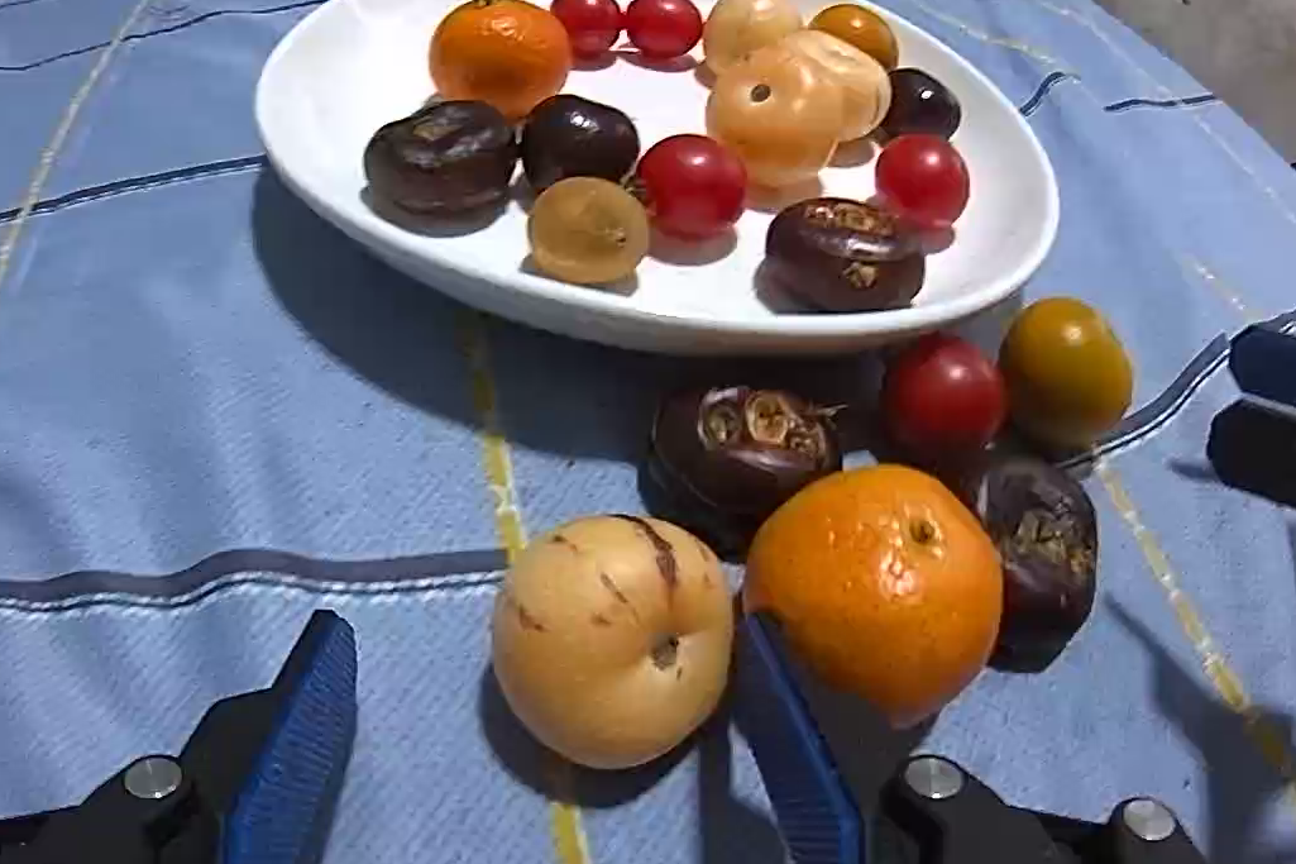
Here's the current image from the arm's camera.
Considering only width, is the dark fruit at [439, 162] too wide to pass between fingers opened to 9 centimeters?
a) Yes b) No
b) No

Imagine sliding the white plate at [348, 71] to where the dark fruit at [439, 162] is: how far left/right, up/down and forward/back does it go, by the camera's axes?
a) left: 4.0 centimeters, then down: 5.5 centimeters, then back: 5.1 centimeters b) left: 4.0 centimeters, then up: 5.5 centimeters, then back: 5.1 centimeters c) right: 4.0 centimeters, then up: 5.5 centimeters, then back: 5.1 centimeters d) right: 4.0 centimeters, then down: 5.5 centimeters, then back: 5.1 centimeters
d) right: 4.0 centimeters, then down: 5.5 centimeters, then back: 5.1 centimeters

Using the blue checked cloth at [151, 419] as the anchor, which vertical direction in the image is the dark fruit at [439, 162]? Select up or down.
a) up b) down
a) up

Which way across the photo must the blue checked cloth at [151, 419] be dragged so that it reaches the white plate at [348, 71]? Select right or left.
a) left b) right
b) right

